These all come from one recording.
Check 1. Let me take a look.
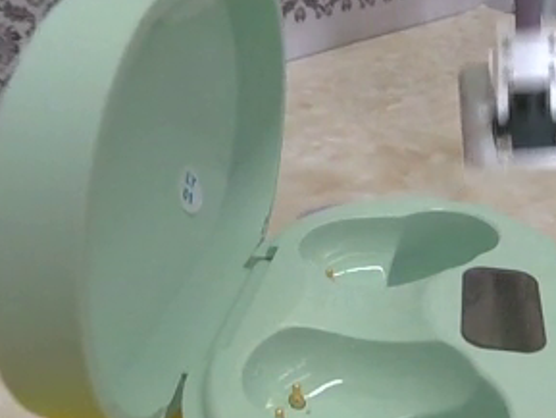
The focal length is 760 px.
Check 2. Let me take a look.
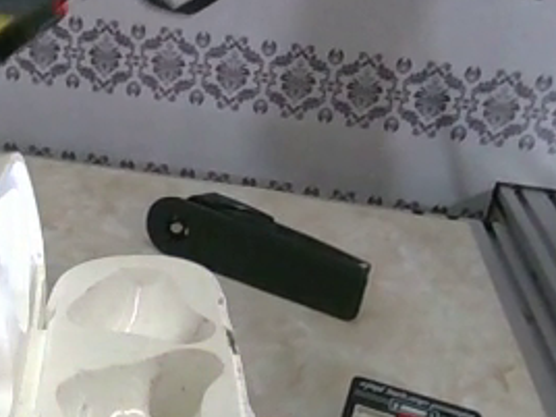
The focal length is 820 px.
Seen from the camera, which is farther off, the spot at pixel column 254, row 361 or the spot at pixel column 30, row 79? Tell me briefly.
Looks like the spot at pixel column 30, row 79.
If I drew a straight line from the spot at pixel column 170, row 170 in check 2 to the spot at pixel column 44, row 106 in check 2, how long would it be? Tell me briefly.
Best guess: 140 millimetres.
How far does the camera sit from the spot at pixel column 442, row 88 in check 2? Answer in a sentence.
The spot at pixel column 442, row 88 in check 2 sits about 737 millimetres away.
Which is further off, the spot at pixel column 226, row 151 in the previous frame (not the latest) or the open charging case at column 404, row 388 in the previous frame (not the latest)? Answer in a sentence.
The farther one is the spot at pixel column 226, row 151 in the previous frame (not the latest).
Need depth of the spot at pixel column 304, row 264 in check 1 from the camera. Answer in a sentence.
It's roughly 92 millimetres from the lens.
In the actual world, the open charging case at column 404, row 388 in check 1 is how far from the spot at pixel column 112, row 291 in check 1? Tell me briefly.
Straight line: 30 millimetres.
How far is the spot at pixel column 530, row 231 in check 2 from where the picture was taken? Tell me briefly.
714 millimetres.
